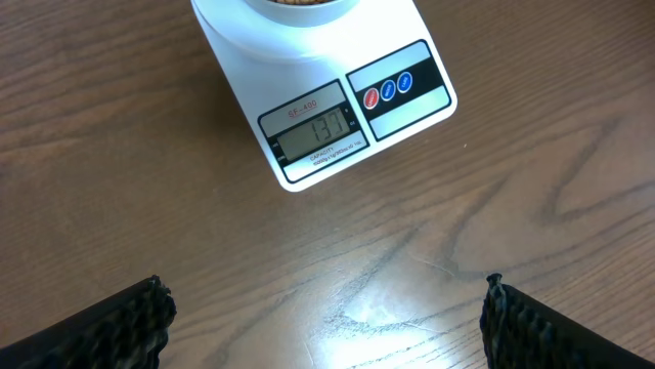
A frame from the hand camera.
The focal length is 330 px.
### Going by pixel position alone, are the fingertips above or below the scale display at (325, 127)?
In the shot, the fingertips are below the scale display at (325, 127).

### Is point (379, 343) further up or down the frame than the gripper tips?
Point (379, 343) is further down in the frame.

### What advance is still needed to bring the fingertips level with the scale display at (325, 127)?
Around 0.171 metres to go.

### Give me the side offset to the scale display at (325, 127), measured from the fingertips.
Something like 0.003 metres left.

